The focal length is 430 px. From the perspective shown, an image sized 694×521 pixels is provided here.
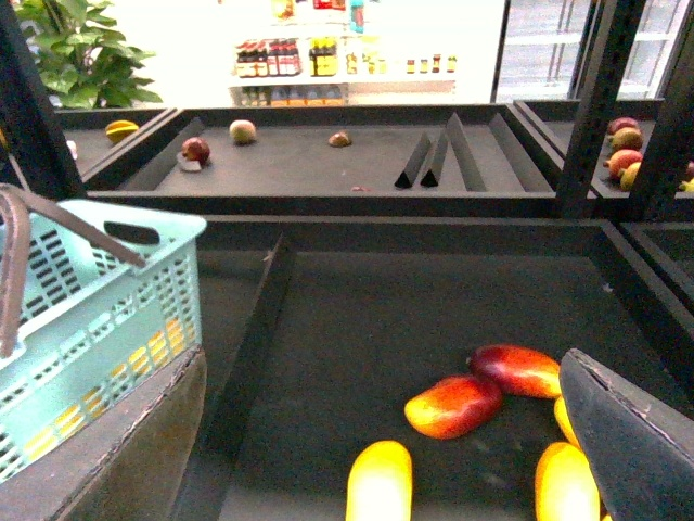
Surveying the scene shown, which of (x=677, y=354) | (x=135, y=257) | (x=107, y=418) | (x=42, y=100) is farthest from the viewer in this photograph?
(x=42, y=100)

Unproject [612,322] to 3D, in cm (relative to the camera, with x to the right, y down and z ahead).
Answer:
(42.0, 9.1, 68.0)

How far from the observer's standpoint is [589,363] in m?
0.093

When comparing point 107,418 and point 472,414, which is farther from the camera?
point 472,414

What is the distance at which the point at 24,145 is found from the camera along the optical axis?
81.7cm

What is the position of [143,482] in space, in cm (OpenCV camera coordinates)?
(-3.6, 3.8, 7.5)

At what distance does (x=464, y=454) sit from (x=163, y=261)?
401mm

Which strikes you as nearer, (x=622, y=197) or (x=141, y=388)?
(x=141, y=388)

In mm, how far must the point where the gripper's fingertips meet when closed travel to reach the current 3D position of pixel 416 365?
537

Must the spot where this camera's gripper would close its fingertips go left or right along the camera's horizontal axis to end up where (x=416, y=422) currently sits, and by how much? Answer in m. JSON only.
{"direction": "right", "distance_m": 0.075}

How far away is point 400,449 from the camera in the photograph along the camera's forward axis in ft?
1.547

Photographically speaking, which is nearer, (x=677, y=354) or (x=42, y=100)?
(x=677, y=354)

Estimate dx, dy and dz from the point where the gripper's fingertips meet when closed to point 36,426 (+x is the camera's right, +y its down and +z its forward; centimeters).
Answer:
(-27.5, 11.5, 26.7)

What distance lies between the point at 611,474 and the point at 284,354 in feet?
1.943

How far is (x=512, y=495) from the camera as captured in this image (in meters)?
0.457

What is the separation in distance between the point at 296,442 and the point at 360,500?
0.122 m

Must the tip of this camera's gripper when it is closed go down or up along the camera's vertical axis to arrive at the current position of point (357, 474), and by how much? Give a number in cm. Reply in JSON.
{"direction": "down", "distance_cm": 20.0}

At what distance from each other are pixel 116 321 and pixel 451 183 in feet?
3.043

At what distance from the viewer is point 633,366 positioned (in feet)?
1.980

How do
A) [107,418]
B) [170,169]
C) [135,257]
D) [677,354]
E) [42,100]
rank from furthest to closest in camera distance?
[170,169]
[42,100]
[677,354]
[135,257]
[107,418]

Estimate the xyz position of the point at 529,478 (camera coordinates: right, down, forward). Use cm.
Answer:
(20.1, 23.4, 47.2)

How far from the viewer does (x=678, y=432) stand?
0.072 meters

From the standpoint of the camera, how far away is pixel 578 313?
2.300 ft

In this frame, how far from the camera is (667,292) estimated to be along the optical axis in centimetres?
64.3

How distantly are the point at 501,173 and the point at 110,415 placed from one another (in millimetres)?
1262

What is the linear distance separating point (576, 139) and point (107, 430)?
0.871 metres

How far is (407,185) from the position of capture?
1.134 m
